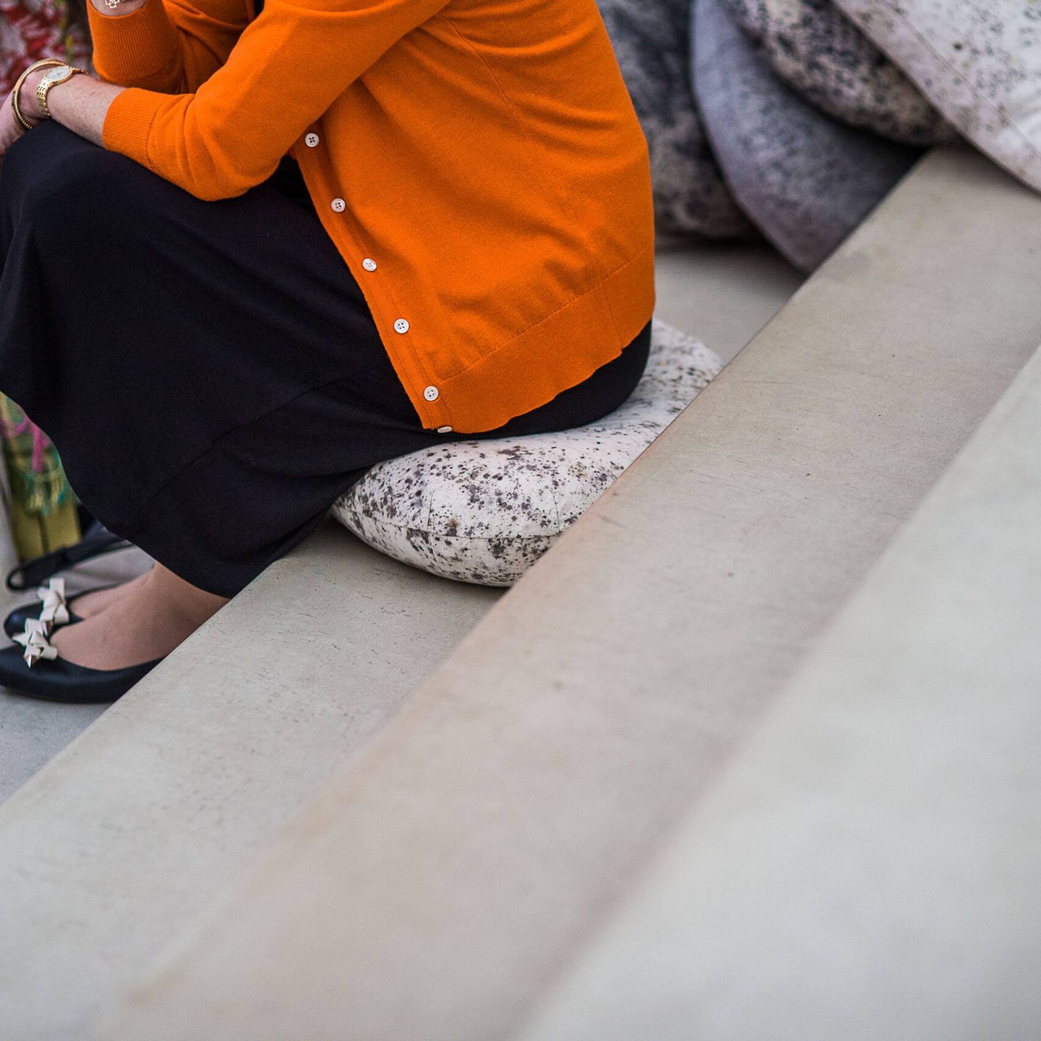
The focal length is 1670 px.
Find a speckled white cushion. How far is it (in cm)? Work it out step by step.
Pixel: (518, 480)
Edges: (380, 549), (720, 368)
Span in pixels = √((720 - 380)² + (549 - 368)²) = 385 px
Actual span ≈ 45.8 cm
Depth = focal length · actual span / span in pixels = 1670 · 45.8 / 385 = 198.7 cm
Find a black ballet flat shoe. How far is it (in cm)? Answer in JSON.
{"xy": [60, 675], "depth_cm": 212.2}
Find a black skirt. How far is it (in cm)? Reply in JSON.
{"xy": [199, 356], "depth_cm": 191.8}
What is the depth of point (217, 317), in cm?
192.2
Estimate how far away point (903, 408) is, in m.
2.01
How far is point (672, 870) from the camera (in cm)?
131.5
